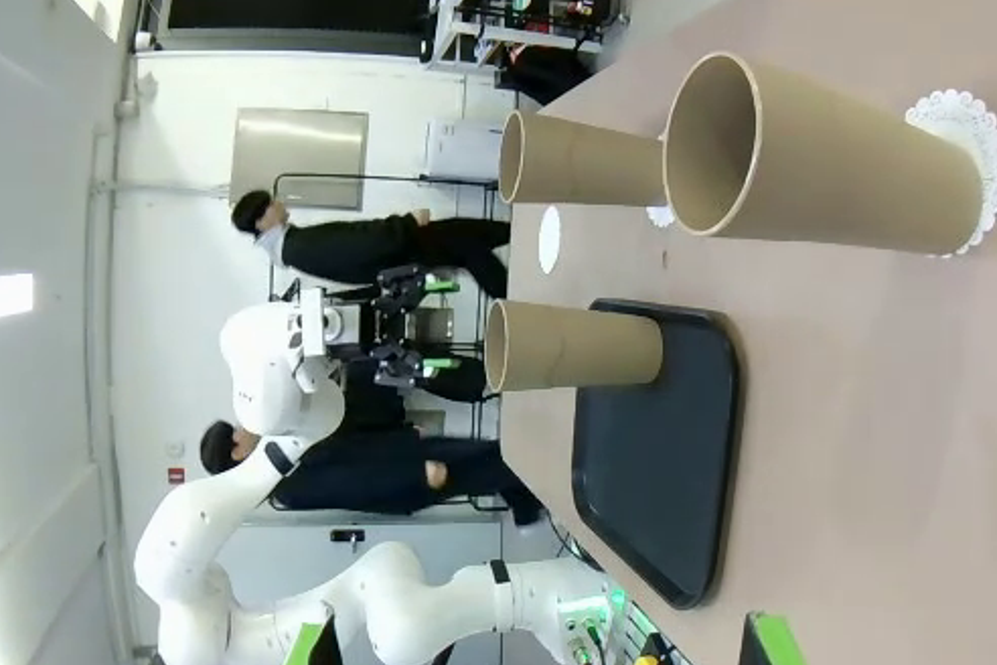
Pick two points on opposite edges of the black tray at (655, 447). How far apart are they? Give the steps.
True span ≈ 26.4 cm
Edge pixels: (636, 570), (673, 309)
Span in the image = √((673 - 636)² + (570 - 309)²) = 264 px
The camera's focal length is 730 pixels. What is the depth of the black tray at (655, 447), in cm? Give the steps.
Distance = focal length × true span / span in the image = 730 × 26.4 / 264 = 73.0 cm
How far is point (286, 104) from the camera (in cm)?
384.6
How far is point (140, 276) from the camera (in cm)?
392.8
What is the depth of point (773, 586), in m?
0.518
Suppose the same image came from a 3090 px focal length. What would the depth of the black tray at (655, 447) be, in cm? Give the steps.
Distance = focal length × true span / span in the image = 3090 × 26.4 / 264 = 309.0 cm
